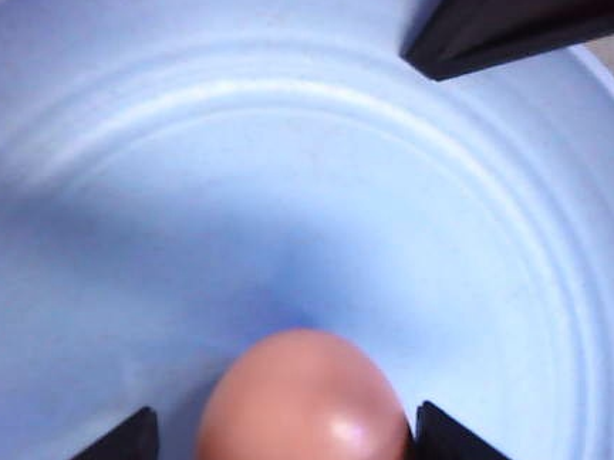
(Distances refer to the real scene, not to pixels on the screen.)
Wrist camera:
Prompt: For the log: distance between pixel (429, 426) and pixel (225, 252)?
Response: 3.0 inches

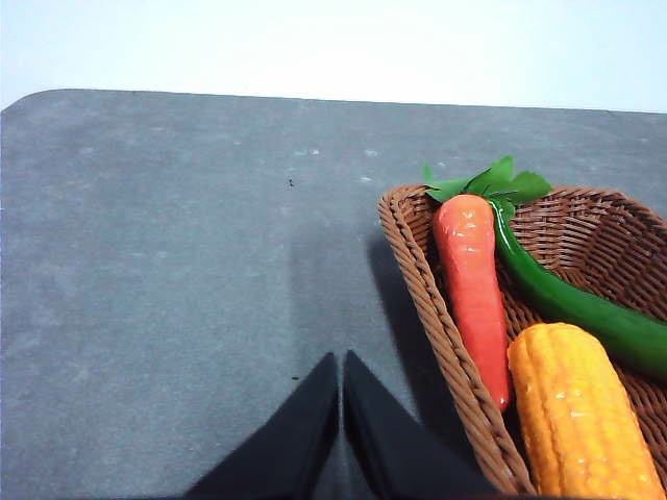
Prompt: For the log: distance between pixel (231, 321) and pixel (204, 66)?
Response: 19.6 inches

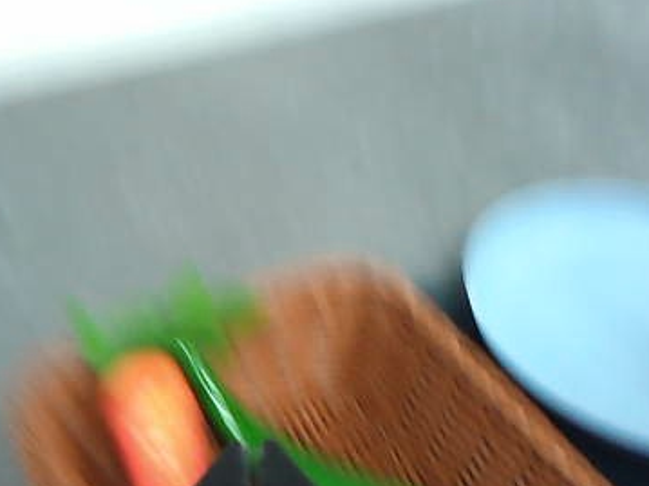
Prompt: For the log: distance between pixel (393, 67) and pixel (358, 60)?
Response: 1.4 inches

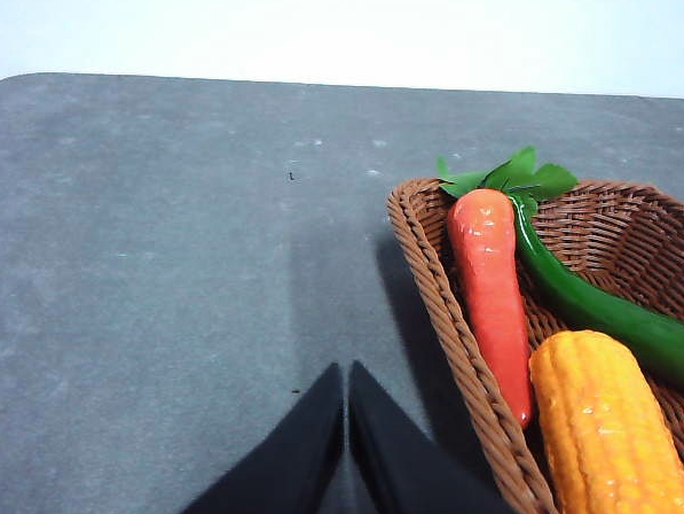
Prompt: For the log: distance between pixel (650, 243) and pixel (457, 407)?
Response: 7.2 inches

